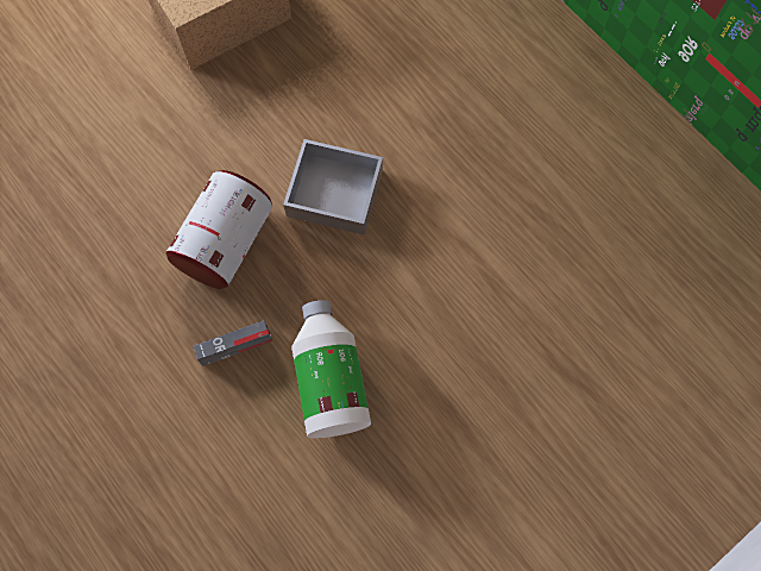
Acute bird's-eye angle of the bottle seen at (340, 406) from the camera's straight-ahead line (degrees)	11°
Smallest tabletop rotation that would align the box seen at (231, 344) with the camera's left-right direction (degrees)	21°
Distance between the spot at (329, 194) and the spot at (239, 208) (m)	0.121 m
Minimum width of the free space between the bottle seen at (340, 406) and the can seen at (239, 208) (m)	0.083 m
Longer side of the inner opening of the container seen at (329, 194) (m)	0.084 m
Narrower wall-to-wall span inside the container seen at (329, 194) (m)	0.075 m
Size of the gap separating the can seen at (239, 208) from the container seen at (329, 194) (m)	0.012 m
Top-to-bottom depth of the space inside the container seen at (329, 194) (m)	0.030 m
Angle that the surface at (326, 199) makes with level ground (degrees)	0°
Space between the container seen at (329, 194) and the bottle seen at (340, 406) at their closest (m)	0.096 m
